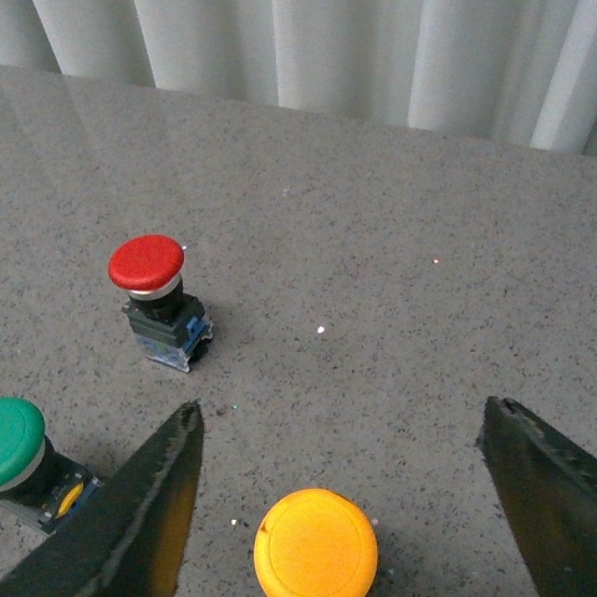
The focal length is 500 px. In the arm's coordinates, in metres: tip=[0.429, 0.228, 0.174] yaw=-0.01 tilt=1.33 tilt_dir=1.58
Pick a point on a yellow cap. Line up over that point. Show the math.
Yellow cap: at (317, 545)
Spot straight below the gripper: (331, 545)
Offset right in the picture ≈ -0.004 m
Offset up in the picture ≈ 0.001 m
Picture right, in the arm's axes = (cos(yaw), sin(yaw)) = (cos(-0.01), sin(-0.01)) = (1.000, -0.010)
Picture up, in the arm's axes = (-sin(yaw), cos(yaw)) = (0.010, 1.000)
Move = offset right · picture right + offset up · picture up = -0.004 · (1.000, -0.010) + 0.001 · (0.010, 1.000) = (-0.004, 0.001) m
Goal = tip + move = (0.429, 0.228) + (-0.004, 0.001) = (0.425, 0.229) m
Length of the move = √((-0.004)² + 0.001²) = 0.004 m
Lined up before the move (within 0.02 m)? 0.004 < 0.02, so yes
